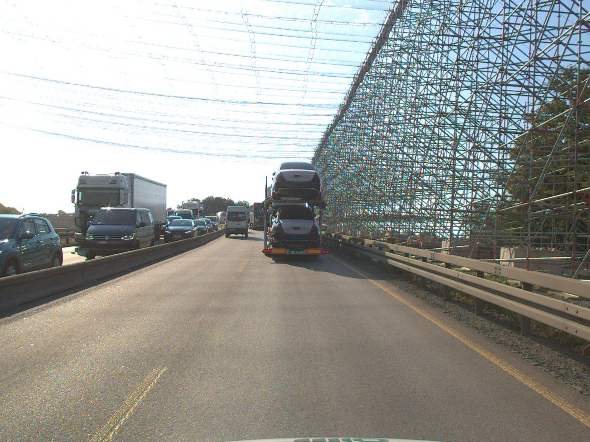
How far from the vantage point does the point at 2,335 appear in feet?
26.0

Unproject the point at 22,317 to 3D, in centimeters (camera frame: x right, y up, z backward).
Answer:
(-423, -143, -936)

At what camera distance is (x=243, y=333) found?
828 cm

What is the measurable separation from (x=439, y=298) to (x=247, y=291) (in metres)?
4.09

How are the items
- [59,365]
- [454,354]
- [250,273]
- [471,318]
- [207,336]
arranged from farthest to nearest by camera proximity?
[250,273]
[471,318]
[207,336]
[454,354]
[59,365]

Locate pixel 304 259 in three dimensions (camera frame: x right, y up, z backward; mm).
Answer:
(410, -1481, -24344)

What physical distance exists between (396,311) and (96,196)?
26.8m

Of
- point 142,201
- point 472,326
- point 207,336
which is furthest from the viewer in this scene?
point 142,201

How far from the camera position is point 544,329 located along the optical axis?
826cm

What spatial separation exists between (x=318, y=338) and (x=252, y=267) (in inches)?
488

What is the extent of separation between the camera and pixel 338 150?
3003 inches

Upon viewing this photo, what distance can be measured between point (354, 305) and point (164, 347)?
4762mm

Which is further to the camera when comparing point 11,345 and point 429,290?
point 429,290

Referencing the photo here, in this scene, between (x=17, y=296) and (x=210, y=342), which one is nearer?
(x=210, y=342)

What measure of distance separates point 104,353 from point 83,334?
1307mm

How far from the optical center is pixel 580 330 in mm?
6102

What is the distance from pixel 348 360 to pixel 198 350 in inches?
71.3

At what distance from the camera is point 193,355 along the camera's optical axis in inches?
268

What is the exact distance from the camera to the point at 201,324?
29.4 ft

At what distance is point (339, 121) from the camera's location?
79.2 metres

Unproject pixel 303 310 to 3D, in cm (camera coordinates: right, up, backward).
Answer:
(15, -147, -1027)

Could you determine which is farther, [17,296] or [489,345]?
[17,296]

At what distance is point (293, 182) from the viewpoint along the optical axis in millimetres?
22236
